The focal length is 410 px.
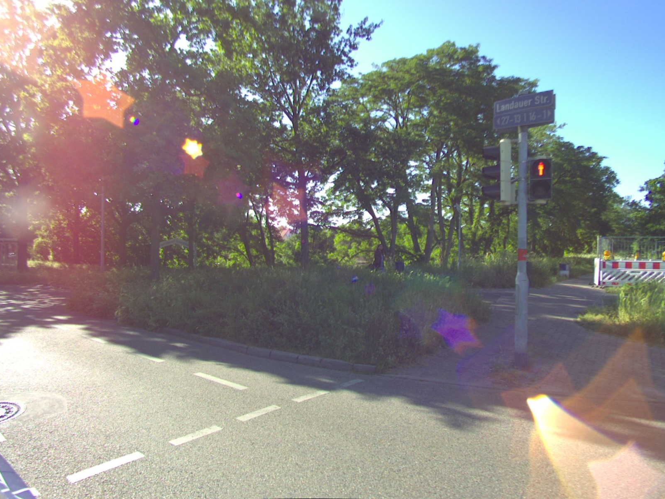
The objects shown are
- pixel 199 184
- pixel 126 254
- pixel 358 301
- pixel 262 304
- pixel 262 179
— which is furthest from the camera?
pixel 126 254

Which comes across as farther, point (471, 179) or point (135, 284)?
point (471, 179)

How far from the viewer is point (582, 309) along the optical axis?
9.26 m

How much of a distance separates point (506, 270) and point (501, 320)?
7258mm

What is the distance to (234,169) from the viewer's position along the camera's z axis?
38.1 ft

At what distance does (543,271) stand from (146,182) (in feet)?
45.1

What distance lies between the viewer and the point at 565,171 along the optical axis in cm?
2974

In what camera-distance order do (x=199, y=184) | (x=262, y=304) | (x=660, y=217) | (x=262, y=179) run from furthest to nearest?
1. (x=660, y=217)
2. (x=262, y=179)
3. (x=199, y=184)
4. (x=262, y=304)

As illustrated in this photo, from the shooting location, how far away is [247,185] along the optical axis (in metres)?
11.3

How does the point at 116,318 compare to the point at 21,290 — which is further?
the point at 21,290

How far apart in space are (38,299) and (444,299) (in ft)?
44.0

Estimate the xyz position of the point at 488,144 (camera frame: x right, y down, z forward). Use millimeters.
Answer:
(2183, -1418, 5878)

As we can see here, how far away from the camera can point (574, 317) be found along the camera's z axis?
28.3ft

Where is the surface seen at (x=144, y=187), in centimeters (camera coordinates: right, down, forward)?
(-548, -176, 1187)

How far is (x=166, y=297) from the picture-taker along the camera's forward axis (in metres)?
9.20

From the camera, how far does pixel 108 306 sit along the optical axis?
9862 mm

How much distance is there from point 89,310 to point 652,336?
11.7m

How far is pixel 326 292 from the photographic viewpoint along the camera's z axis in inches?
287

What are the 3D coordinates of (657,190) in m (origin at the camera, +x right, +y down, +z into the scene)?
(24.15, -4.26, 31.86)

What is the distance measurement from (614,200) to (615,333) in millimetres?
65668

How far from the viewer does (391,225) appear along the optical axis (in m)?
27.9

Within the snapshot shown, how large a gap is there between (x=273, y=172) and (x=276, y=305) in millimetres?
12963
